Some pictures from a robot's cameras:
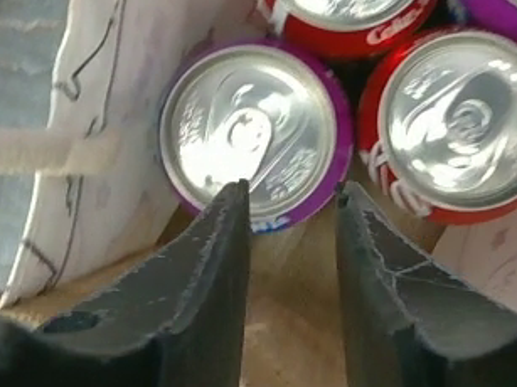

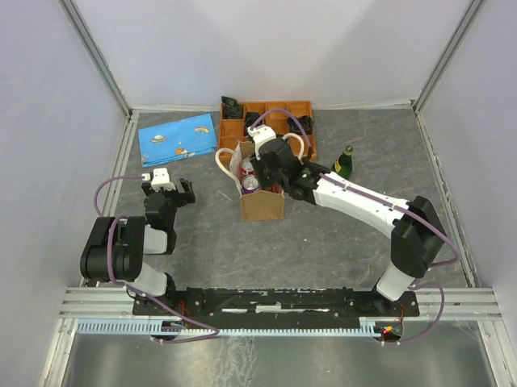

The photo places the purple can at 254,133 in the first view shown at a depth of 20.0 cm.
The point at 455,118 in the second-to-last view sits 19.3 cm from the camera.
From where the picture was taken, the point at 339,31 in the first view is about 19.7 cm away.
